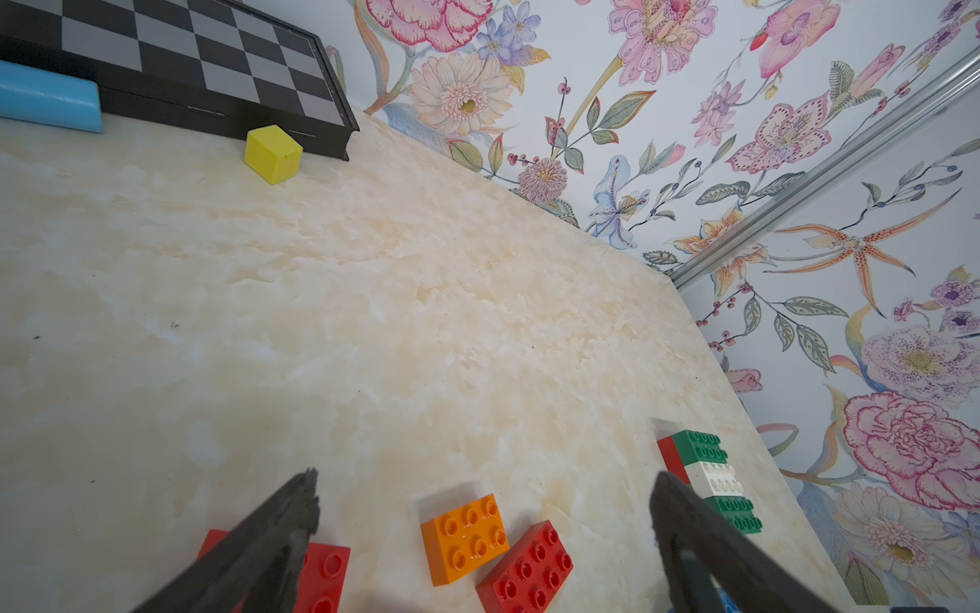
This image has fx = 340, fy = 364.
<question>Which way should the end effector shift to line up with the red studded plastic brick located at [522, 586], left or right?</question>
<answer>I'm going with right.</answer>
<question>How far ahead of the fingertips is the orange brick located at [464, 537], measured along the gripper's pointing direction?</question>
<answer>Roughly 63 mm.</answer>
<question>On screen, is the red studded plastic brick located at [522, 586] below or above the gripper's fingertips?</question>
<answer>The red studded plastic brick located at [522, 586] appears below the gripper's fingertips in the photo.</answer>
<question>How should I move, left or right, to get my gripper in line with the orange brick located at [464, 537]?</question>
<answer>The answer is left.</answer>
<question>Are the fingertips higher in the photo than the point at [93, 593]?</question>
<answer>Yes.</answer>
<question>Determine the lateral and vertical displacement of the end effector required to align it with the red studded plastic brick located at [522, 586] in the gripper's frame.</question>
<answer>Aligning the claw with the red studded plastic brick located at [522, 586] in the gripper frame takes 23 mm right and 156 mm down.</answer>
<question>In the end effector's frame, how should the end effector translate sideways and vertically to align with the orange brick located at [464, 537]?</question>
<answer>The in-plane displacement from the gripper axis to the orange brick located at [464, 537] amounts to 13 mm left and 127 mm down.</answer>
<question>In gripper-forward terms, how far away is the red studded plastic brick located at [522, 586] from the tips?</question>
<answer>The red studded plastic brick located at [522, 586] is 52 mm ahead.</answer>
